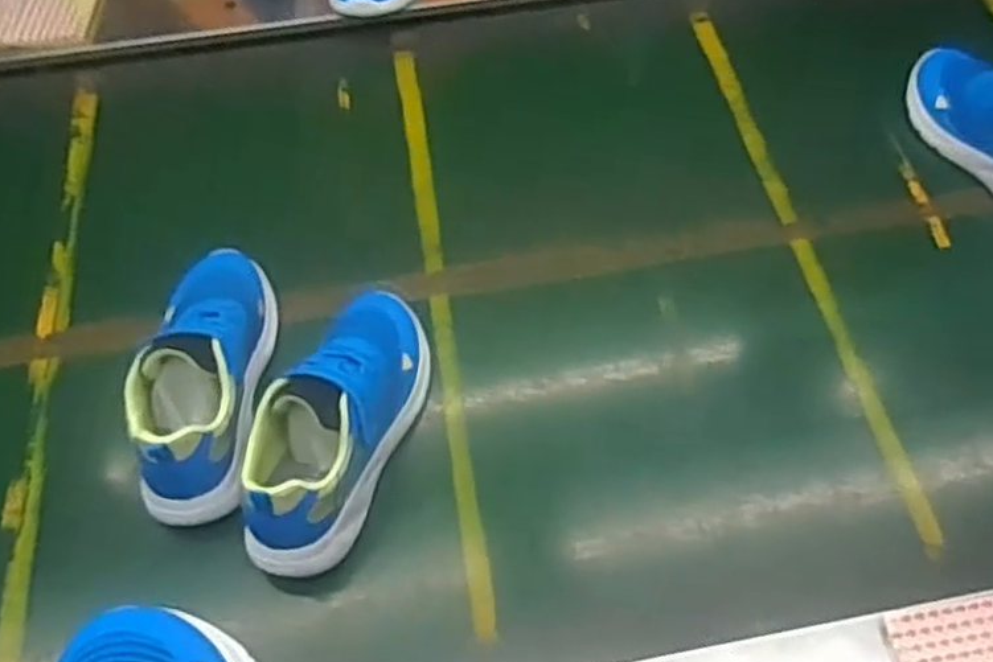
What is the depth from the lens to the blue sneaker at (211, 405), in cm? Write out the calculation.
Edge pixels: (227, 249), (162, 524)
Real span across the view ≈ 22.6 cm
Apparent span = √((227 − 162)² + (524 − 249)²) = 283 px
Focal length ≈ 920 px
Distance = focal length × real span ÷ apparent span = 920 × 22.6 ÷ 283 = 73.5 cm
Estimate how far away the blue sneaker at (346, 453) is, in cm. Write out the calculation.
Edge pixels: (396, 294), (259, 569)
Real span across the view ≈ 23.7 cm
Apparent span = √((396 − 259)² + (569 − 294)²) = 307 px
Distance = focal length × real span ÷ apparent span = 920 × 23.7 ÷ 307 = 71.0 cm
